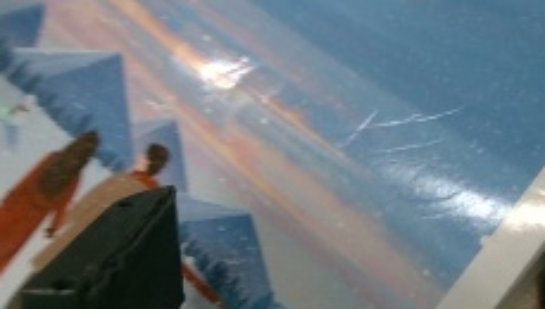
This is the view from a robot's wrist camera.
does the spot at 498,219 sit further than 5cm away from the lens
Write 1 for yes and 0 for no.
1
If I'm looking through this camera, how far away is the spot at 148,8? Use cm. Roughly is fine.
15cm
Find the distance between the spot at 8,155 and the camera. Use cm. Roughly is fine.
14cm
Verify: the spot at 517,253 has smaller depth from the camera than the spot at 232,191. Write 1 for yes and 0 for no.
1
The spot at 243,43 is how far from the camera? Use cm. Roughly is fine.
13cm
